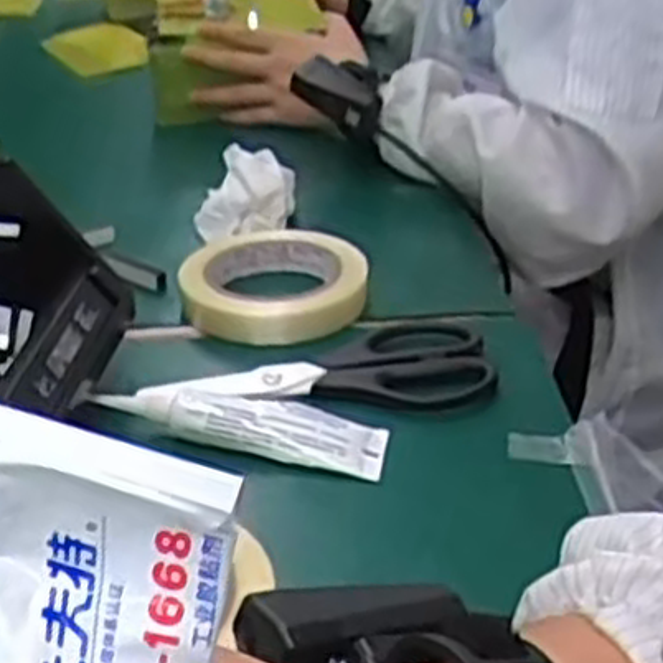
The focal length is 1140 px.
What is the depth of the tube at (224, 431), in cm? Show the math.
Edge pixels: (93, 395), (386, 454)
Actual size ≈ 15.3 cm
Size in pixels = √((386 - 93)² + (454 - 395)²) = 299 px
Depth = focal length · actual size / size in pixels = 1140 · 15.3 / 299 = 58.3 cm
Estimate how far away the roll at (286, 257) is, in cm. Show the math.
Edge pixels: (180, 297), (368, 276)
Actual size ≈ 11.7 cm
Size in pixels = √((368 - 180)² + (297 - 276)²) = 189 px
Depth = focal length · actual size / size in pixels = 1140 · 11.7 / 189 = 70.6 cm
